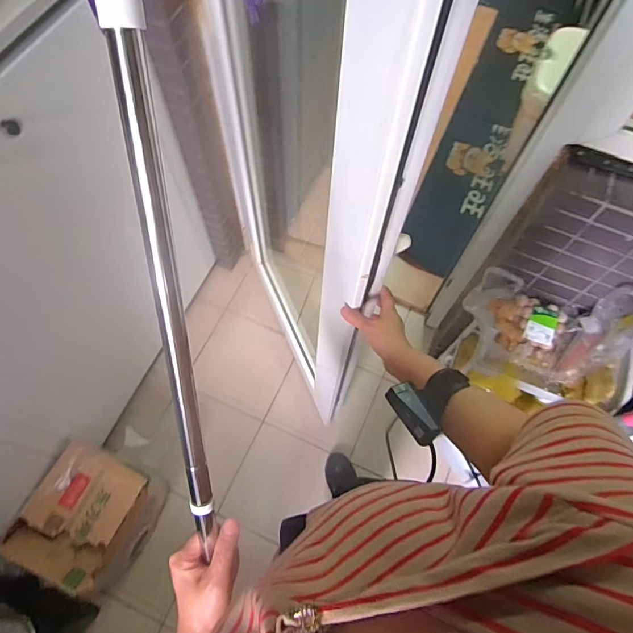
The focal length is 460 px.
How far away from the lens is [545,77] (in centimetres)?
104.0

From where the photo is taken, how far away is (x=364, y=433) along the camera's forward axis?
53.50 inches

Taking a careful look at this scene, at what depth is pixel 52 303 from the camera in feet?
3.346

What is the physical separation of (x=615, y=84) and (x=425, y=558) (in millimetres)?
758

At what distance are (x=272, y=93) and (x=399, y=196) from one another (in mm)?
730

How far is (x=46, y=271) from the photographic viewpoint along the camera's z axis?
38.31 inches

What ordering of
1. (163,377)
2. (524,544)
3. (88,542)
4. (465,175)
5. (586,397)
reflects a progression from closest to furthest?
(524,544), (586,397), (88,542), (163,377), (465,175)

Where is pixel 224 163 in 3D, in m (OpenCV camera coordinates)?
(-0.254, -0.420, 1.251)

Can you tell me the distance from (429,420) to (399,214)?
0.752 feet

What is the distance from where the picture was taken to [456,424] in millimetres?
483

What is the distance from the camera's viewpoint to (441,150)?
6.038ft

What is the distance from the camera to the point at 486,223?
1077 mm

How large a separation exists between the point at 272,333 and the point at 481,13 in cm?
171.4

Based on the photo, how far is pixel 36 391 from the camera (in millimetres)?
1037

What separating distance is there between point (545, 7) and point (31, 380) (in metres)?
2.597

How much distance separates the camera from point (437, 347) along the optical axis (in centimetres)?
142.8

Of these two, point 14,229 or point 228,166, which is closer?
point 14,229

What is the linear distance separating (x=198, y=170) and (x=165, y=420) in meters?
0.727

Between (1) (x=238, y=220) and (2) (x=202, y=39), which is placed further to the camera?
(1) (x=238, y=220)

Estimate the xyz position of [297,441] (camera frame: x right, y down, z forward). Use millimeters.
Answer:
(-58, 379, 1375)

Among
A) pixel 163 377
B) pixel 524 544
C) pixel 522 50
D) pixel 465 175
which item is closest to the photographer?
pixel 524 544

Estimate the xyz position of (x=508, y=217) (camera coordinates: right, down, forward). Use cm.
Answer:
(42.3, -21.8, 100.0)

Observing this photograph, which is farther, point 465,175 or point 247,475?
point 465,175
